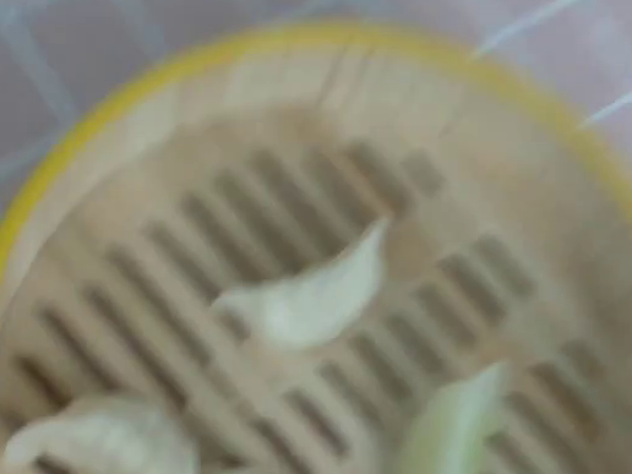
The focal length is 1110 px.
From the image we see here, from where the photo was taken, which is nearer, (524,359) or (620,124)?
(524,359)

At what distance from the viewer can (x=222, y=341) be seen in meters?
0.35

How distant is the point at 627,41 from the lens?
1.459ft

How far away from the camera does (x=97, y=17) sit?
0.41 m

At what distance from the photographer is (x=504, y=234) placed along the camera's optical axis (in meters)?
0.38

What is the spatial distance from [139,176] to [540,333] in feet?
0.47

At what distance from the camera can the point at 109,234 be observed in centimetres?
35.7

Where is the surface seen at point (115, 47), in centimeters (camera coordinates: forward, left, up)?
(40.8, 7.0, 6.7)

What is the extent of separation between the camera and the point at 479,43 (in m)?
0.43

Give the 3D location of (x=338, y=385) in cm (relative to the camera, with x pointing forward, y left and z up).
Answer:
(35.5, -0.7, -4.8)

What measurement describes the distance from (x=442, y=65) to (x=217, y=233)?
9.0cm

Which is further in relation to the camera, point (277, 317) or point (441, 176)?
point (441, 176)

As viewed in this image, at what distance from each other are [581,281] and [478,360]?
0.05 metres

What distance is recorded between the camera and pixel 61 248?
353 mm

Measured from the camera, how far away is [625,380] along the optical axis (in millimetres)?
364

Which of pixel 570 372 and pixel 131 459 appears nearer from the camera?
pixel 131 459

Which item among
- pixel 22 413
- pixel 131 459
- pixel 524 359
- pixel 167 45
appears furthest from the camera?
pixel 167 45

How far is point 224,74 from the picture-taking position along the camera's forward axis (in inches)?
13.85

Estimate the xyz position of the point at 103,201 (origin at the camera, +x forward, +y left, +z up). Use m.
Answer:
(0.359, 0.067, 0.011)

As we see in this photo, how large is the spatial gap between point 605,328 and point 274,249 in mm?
116

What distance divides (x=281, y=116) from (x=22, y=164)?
90 millimetres

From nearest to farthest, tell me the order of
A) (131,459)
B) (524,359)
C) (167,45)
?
(131,459), (524,359), (167,45)
